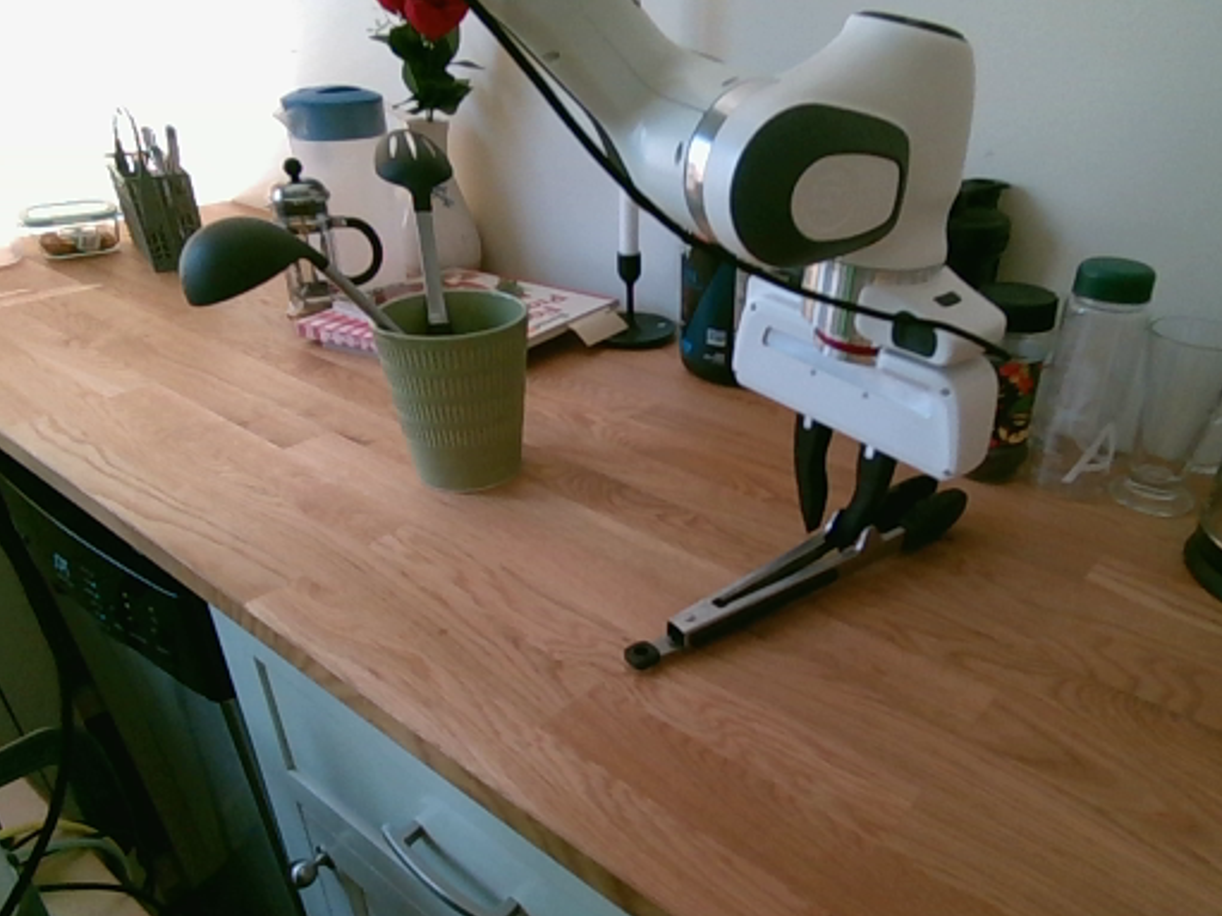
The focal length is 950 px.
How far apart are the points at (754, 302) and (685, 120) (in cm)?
16.9
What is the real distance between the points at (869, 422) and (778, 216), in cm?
18.1
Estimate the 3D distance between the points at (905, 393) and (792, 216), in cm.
15.9
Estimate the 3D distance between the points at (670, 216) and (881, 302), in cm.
13.6
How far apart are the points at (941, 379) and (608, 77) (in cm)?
25.9
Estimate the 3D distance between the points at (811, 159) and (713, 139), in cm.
5.6
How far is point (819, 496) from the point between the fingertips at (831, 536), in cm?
3.2
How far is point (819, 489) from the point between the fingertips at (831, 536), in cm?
3.8
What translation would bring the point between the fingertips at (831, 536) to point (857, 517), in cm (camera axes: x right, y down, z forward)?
1.2, -1.4, -4.1
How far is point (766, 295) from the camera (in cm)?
66.2
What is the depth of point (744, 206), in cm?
49.1
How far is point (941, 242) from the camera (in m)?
0.574
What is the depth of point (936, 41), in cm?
50.6
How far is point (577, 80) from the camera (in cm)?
52.6
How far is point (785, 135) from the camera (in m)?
0.476
